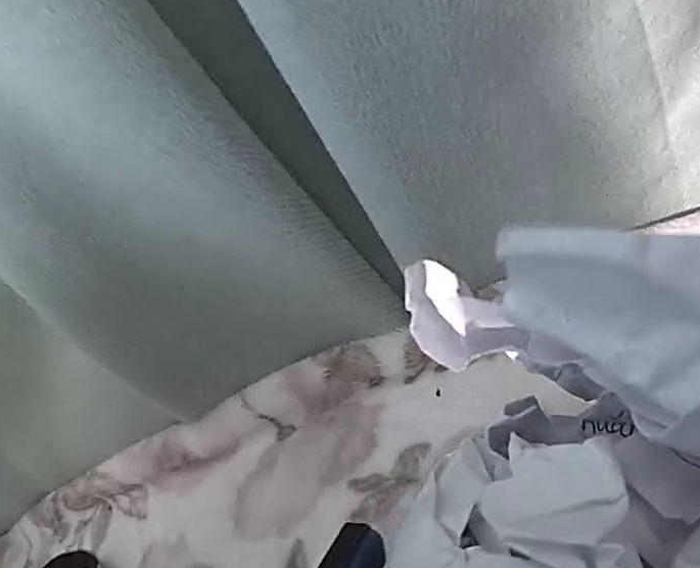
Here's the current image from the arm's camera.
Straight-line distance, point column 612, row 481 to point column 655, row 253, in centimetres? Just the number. 3.2
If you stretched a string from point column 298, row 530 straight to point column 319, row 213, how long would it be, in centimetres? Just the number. 9.9
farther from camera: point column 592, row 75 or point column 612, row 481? point column 592, row 75
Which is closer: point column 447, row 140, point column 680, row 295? point column 680, row 295
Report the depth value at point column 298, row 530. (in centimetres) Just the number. 19.1
